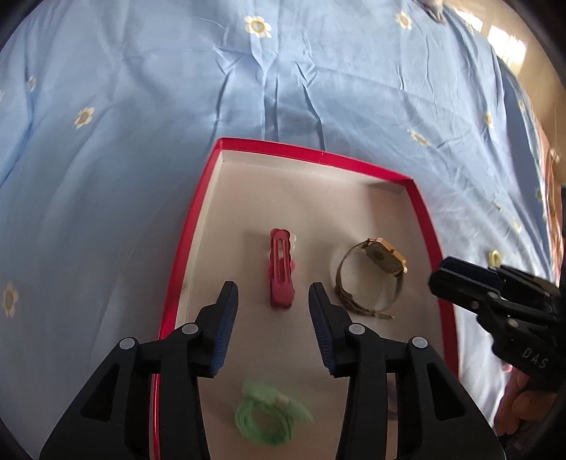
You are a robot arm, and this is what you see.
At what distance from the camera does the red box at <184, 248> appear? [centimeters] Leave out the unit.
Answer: 12.7
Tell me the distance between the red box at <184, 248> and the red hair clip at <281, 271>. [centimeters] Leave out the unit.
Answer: 6.5
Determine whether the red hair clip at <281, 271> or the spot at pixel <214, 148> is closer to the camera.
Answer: red hair clip at <281, 271>
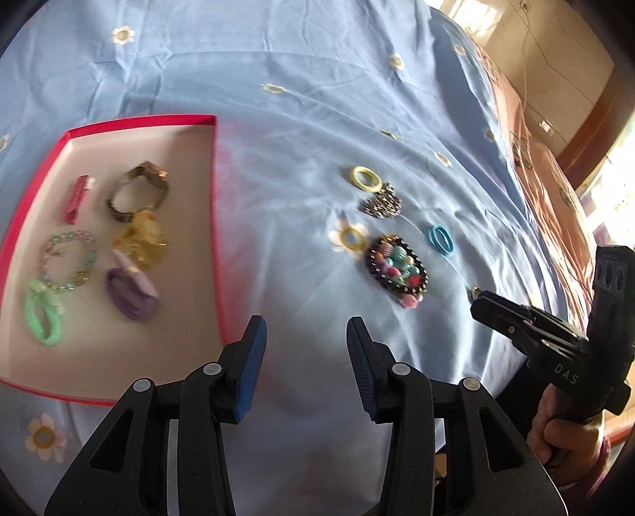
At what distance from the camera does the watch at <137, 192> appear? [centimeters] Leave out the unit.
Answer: 18.3
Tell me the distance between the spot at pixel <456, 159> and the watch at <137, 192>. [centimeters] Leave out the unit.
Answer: 58.9
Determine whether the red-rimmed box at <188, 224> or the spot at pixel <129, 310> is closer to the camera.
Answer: spot at pixel <129, 310>
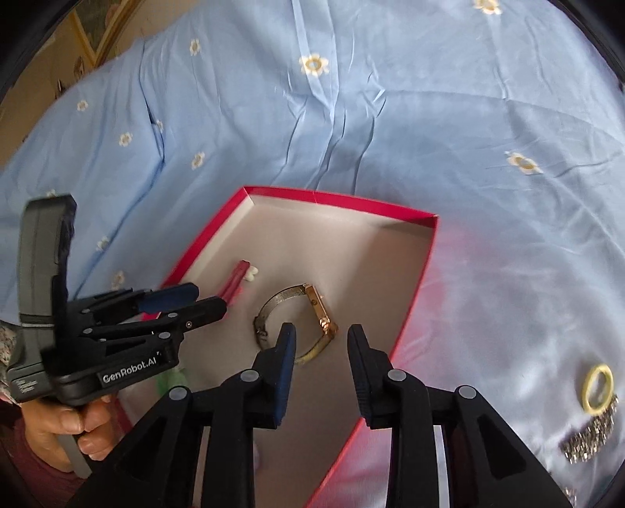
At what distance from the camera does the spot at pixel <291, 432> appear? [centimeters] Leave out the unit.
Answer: 12.8
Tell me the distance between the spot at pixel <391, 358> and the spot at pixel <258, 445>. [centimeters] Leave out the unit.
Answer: 10.7
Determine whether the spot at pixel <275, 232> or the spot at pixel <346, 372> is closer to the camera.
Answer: spot at pixel <346, 372>
